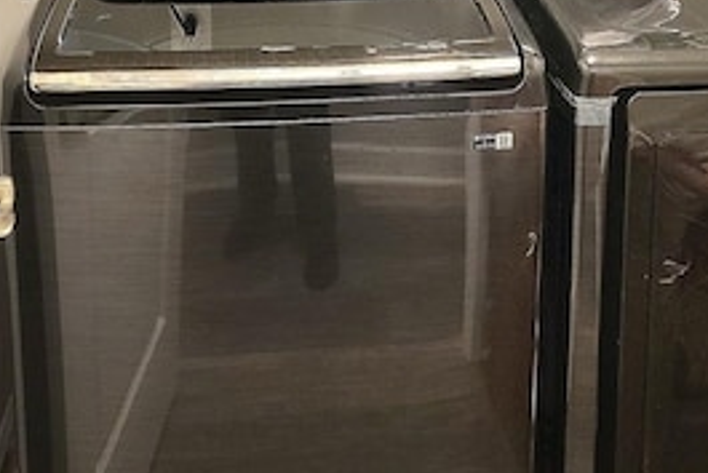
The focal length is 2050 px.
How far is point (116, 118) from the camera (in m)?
2.597
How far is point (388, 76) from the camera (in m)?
2.638
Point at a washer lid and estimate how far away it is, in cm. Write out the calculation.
Position in the image: (271, 28)
Edges: (41, 33), (506, 22)
Span in the image = sqrt((506 - 41)^2 + (33 - 22)^2) = 465 px
True span ≈ 62.5 cm
Depth = focal length * true span / span in the image = 2050 * 62.5 / 465 = 275.5 cm
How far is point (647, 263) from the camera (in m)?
2.733
